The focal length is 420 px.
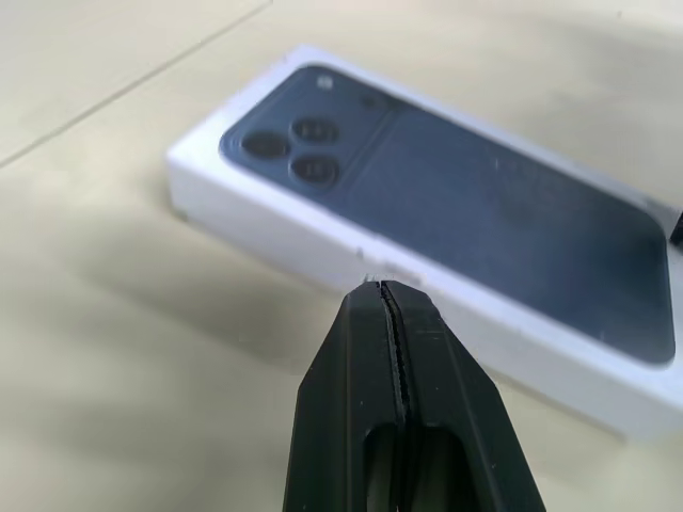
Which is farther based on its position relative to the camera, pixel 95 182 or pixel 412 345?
pixel 95 182

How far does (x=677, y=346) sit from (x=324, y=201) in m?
0.111

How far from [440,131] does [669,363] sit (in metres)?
0.106

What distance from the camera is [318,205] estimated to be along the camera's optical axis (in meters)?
0.128

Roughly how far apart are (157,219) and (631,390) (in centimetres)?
15.9

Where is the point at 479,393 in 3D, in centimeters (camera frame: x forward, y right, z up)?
(6.3, 2.1, -2.0)

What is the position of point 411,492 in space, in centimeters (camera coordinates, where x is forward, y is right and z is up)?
(6.2, 1.0, -3.5)

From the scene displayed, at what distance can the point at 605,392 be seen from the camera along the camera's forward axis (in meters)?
0.118

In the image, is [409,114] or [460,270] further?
[409,114]

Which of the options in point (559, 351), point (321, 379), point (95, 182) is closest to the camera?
point (321, 379)

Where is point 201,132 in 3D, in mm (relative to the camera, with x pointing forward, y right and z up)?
(139, -46, 41)

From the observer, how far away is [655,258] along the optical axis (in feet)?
0.466

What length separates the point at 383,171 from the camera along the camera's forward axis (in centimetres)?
14.2

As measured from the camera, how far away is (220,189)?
129 millimetres

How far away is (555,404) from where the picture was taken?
131mm

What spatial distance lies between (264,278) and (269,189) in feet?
0.105

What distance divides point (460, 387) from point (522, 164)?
0.125 meters

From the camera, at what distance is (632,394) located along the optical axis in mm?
114

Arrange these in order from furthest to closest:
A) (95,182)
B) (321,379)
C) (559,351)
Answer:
(95,182) → (559,351) → (321,379)

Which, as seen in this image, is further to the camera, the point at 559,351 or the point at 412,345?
the point at 559,351

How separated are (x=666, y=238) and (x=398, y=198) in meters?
0.102

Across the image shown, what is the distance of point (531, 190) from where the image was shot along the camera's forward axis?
15.2 centimetres

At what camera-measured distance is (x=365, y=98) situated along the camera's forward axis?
167 millimetres
